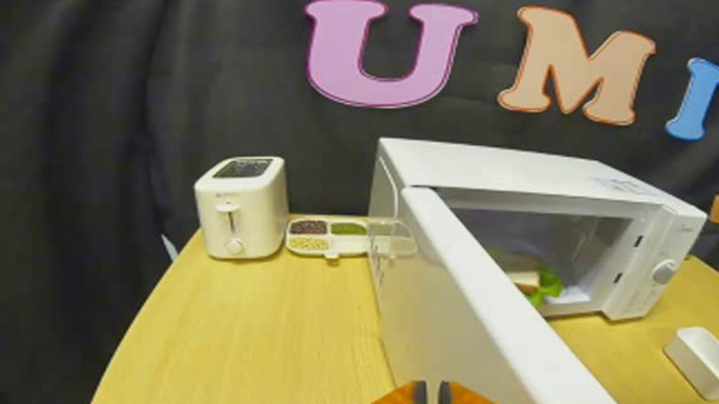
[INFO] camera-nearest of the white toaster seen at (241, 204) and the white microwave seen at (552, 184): the white microwave
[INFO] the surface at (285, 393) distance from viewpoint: 372 millimetres
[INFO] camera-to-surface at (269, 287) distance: 569 millimetres
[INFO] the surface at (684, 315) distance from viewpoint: 511 millimetres
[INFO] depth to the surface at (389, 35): 701 millimetres
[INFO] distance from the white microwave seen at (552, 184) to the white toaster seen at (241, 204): 442 millimetres
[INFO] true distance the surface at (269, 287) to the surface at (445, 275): 399 millimetres
